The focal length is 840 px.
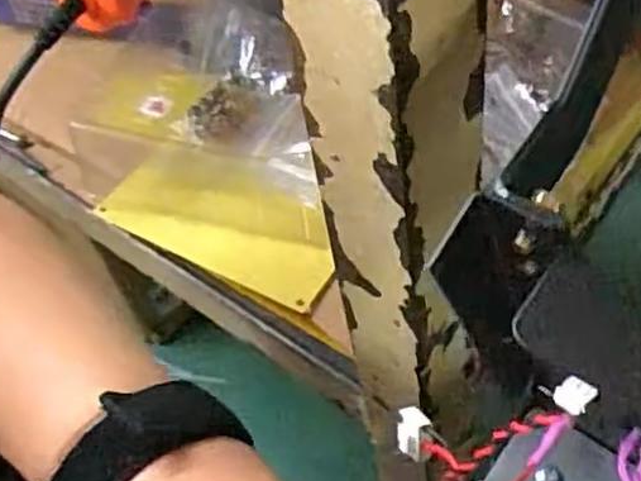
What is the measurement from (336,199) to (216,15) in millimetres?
291

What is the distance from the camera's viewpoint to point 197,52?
21.72 inches

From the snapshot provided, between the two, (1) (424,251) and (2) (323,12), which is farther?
(1) (424,251)

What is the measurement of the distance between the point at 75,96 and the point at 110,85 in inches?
0.92

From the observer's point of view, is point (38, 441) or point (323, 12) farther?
point (38, 441)

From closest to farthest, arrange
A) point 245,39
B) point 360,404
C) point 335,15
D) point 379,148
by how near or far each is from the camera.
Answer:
point 335,15 < point 379,148 < point 360,404 < point 245,39

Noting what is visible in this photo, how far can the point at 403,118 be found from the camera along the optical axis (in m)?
0.217

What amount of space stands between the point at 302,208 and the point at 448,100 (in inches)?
9.54

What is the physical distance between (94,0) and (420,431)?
0.914 feet

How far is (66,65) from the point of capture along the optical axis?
0.565 m

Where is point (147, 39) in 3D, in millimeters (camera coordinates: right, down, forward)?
(-117, -138, 578)

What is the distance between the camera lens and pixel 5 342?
27.9 cm

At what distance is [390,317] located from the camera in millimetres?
312

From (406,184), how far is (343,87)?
0.035m

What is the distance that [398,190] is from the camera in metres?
0.243

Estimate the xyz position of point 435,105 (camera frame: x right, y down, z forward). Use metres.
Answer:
(0.031, -0.037, 0.223)

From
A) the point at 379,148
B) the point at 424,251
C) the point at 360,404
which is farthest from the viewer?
the point at 360,404

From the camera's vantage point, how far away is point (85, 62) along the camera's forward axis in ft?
1.865

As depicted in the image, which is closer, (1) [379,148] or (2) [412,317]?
(1) [379,148]

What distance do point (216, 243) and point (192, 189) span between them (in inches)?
1.50

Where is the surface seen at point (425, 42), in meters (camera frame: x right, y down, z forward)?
(0.026, -0.049, 0.202)

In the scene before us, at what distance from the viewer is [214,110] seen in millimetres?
514

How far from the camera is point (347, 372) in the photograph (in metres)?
0.430
